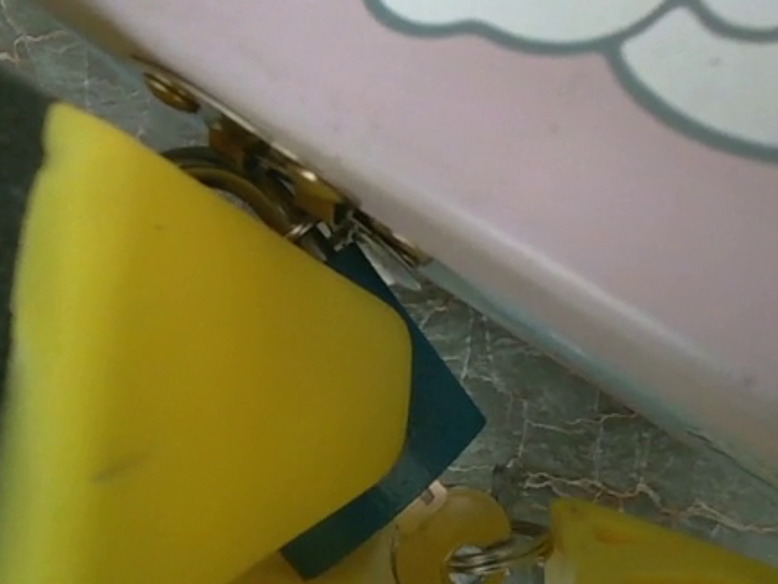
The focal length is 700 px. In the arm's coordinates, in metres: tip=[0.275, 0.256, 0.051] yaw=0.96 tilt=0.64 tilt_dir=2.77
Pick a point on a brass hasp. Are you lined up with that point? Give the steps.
Brass hasp: at (250, 162)
Spot straight below the gripper: (475, 531)
Offset right in the picture ≈ -0.013 m
Offset up in the picture ≈ 0.038 m
Picture right, in the arm's axes = (cos(yaw), sin(yaw)) = (cos(0.96), sin(0.96)) = (0.574, 0.819)
Picture up, in the arm's axes = (-sin(yaw), cos(yaw)) = (-0.819, 0.574)
Move = offset right · picture right + offset up · picture up = -0.013 · (0.574, 0.819) + 0.038 · (-0.819, 0.574) = (-0.039, 0.011) m
Target = tip + move = (0.275, 0.256) + (-0.039, 0.011) = (0.236, 0.267) m
Length of the move = √((-0.039)² + 0.011²) = 0.041 m
Lined up (within 0.02 m)? 0.041 ≥ 0.02, so no
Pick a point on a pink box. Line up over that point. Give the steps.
Pink box: at (699, 256)
Spot straight below the gripper: (475, 531)
Offset right in the picture ≈ 0.022 m
Offset up in the picture ≈ 0.025 m
Picture right, in the arm's axes = (cos(yaw), sin(yaw)) = (cos(0.96), sin(0.96)) = (0.574, 0.819)
Picture up, in the arm's axes = (-sin(yaw), cos(yaw)) = (-0.819, 0.574)
Move = offset right · picture right + offset up · picture up = 0.022 · (0.574, 0.819) + 0.025 · (-0.819, 0.574) = (-0.008, 0.032) m
Target = tip + move = (0.275, 0.256) + (-0.008, 0.032) = (0.267, 0.288) m
Length of the move = √((-0.008)² + 0.032²) = 0.033 m
Lined up before the move (within 0.02 m)? 0.033 ≥ 0.02, so no
